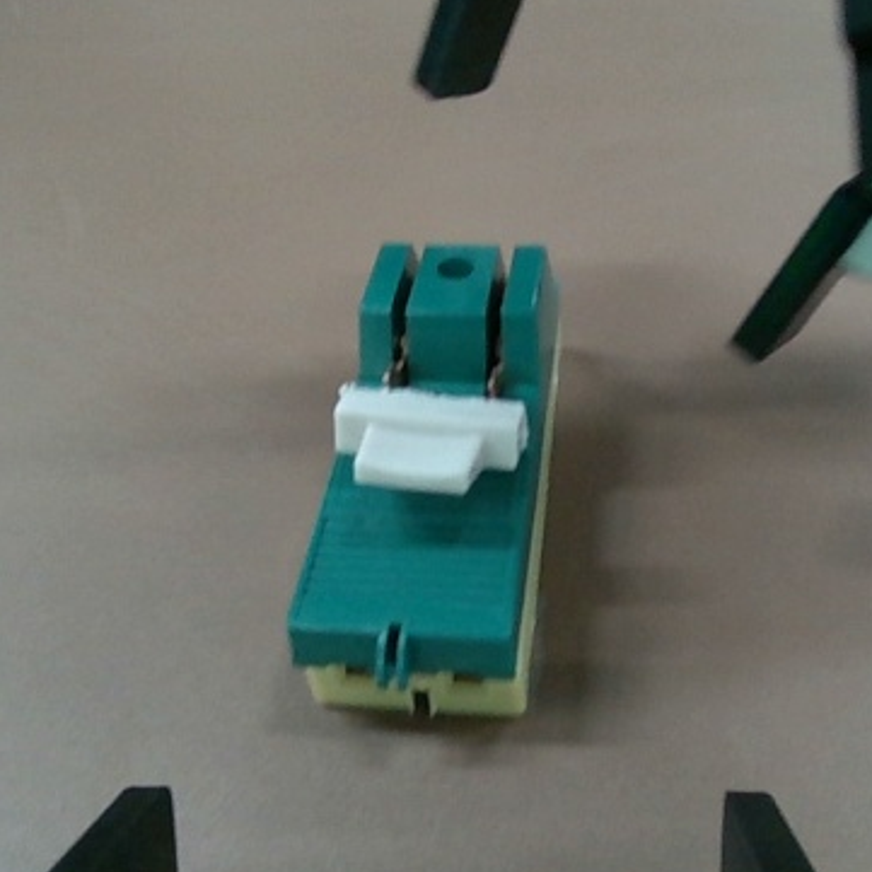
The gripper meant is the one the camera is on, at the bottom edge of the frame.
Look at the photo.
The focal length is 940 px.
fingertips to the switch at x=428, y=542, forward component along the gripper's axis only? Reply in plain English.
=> 2.3 centimeters forward.
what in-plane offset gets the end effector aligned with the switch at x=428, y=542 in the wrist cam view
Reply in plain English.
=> Approximately 0.5 centimeters left and 5.0 centimeters up.
